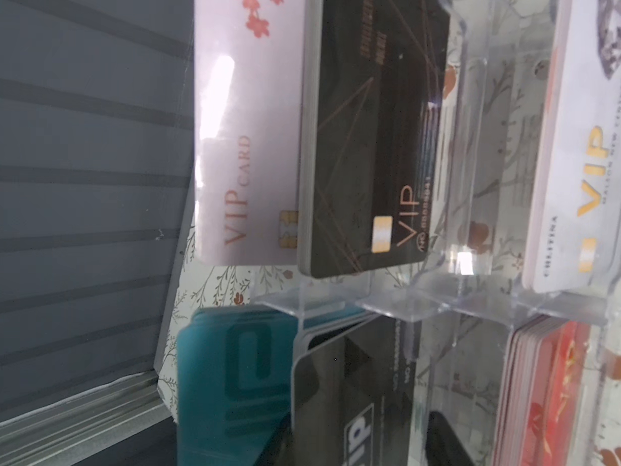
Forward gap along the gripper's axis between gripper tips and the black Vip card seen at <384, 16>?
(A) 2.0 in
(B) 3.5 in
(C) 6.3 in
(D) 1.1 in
A
